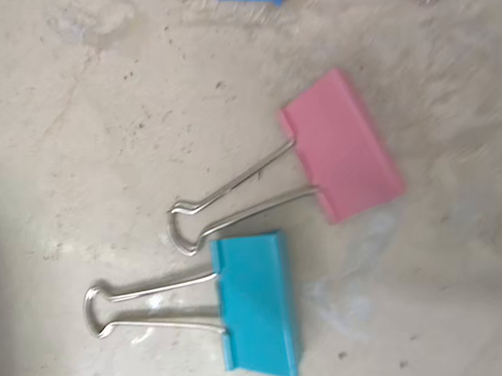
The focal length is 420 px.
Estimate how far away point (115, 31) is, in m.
0.203
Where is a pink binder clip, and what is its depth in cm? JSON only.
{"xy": [354, 179], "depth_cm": 16.4}
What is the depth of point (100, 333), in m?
0.193
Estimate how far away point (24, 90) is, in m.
0.212
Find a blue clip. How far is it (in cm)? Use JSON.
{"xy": [251, 269], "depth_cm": 16.7}
